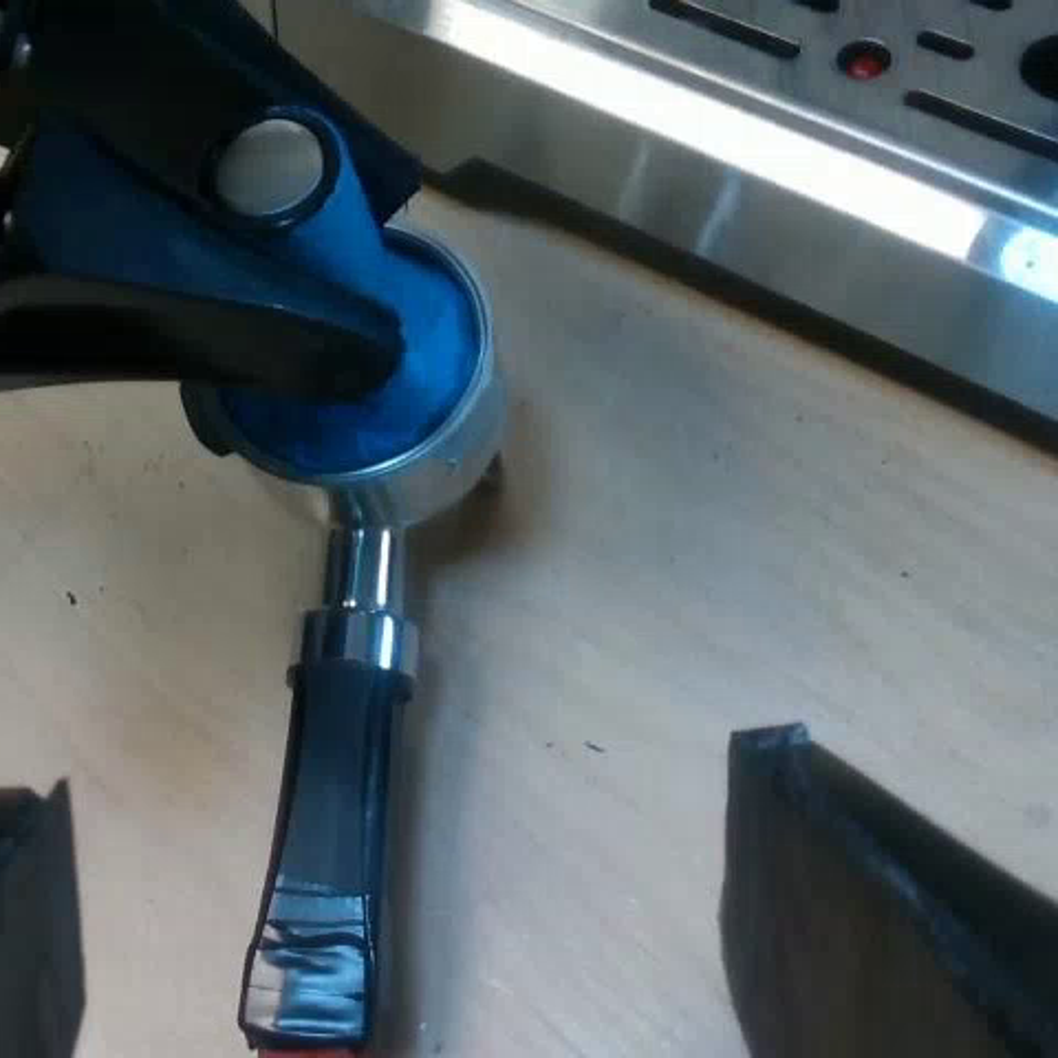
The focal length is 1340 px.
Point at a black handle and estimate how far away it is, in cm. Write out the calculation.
Location: (311, 964)
Opposite edges: (273, 850), (383, 863)
Apparent size = sqrt((383 - 273)**2 + (863 - 850)**2) = 111 px
Real size ~ 2.1 cm
Depth = focal length * real size / apparent size = 1340 * 2.1 / 111 = 25.4 cm
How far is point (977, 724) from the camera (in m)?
0.27
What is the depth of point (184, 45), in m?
0.21
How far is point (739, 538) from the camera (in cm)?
29.7
